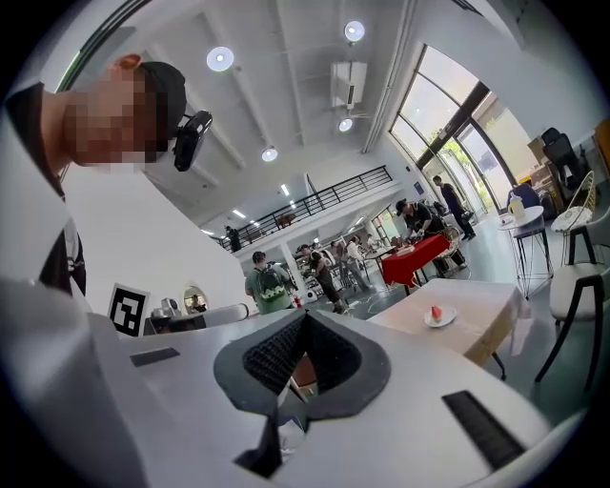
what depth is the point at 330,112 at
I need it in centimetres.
Maybe 433.5 centimetres.
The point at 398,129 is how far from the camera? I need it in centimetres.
About 389.3 centimetres from the camera.
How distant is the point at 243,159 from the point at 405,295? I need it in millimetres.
Estimated: 6957 millimetres.
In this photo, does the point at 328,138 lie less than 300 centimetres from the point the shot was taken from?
No
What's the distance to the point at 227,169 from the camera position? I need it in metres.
Roughly 5.398 metres from the viewpoint.
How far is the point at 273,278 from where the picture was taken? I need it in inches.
I'd say 74.6 inches.
